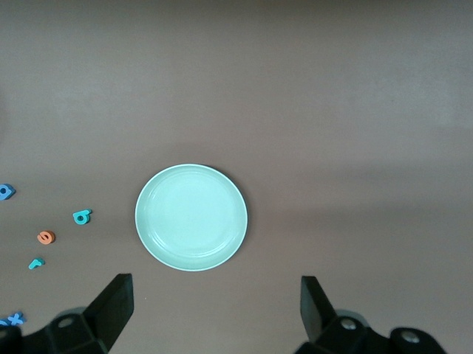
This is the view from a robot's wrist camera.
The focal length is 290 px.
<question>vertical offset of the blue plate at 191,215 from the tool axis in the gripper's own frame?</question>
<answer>down: 5.1 centimeters</answer>
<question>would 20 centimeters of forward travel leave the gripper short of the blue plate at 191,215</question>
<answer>yes</answer>
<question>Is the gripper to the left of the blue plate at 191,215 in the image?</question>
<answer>no</answer>
